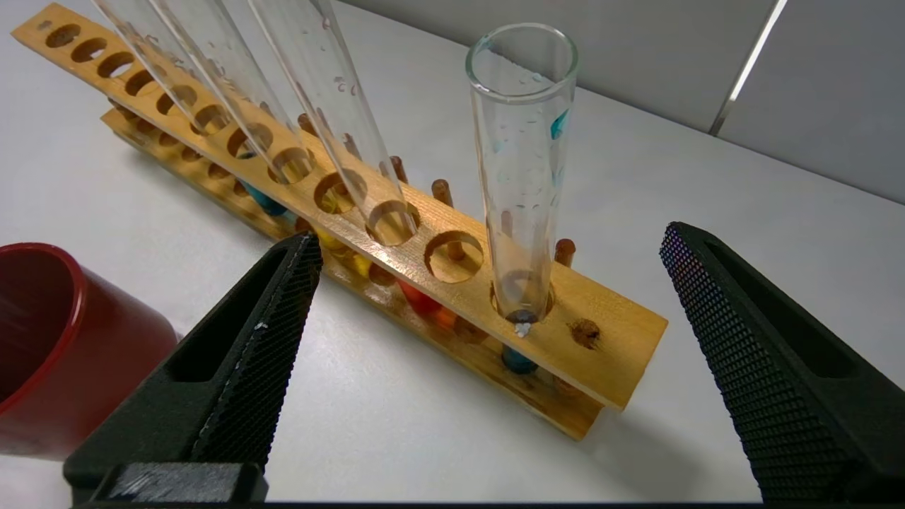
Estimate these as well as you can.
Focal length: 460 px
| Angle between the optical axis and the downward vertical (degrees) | 32 deg |
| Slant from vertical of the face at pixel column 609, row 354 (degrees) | 85 deg |
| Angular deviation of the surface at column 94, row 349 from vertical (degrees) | 5 deg |
